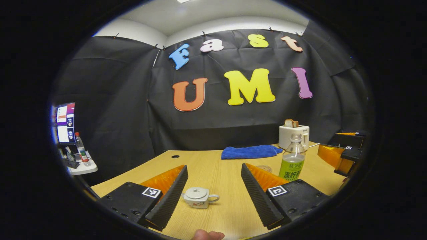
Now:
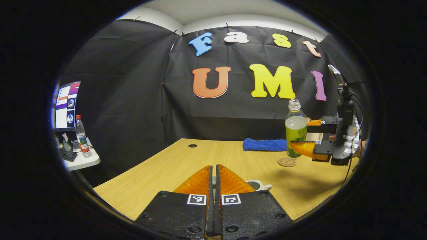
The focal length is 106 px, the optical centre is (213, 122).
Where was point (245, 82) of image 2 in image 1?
[221, 91]
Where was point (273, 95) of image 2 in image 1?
[250, 101]
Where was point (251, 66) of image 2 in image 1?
[225, 74]
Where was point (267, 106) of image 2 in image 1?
[245, 112]
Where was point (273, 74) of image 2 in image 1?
[248, 79]
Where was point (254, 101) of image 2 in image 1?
[232, 109]
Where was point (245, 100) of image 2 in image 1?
[223, 109]
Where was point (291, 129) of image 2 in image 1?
moved
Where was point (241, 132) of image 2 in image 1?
[222, 141]
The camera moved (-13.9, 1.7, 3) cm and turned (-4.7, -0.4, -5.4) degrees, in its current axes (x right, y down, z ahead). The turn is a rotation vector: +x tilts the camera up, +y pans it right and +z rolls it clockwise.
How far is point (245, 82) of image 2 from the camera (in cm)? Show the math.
In image 1: (221, 91)
Lens distortion: too large to triangulate
Depth: about 68.3 cm
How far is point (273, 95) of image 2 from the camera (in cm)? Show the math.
In image 1: (250, 101)
Lens distortion: too large to triangulate
Depth: about 63.2 cm
